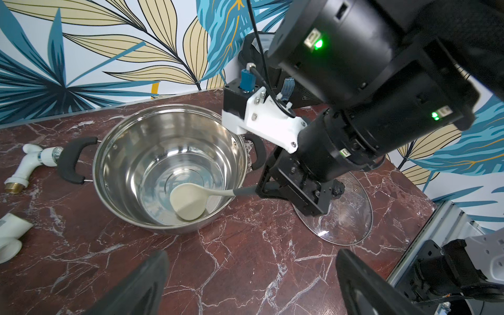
### Give the along-axis distance from the fingertip plane to the steel pot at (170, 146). (in centimetres) Roughly is fine. Reply in plain English.
Projected onto the approach axis, the distance from the fingertips to the steel pot comes to 33 centimeters.

### You're trying to reach the steel pot. Move left or right? Reply in plain English.
With the gripper as reference, the steel pot sits to the left.

### Would moving the gripper 10 centimeters in its pointing direction leave it still before the spoon? Write 1 for yes and 0 for no.
1

### What lateral offset do the fingertips have to make up to be aligned with the spoon in centimetres? Roughly is fine. Reply in plain English.
With respect to the gripper tips, the lateral displacement of the spoon is 15 centimeters to the left.

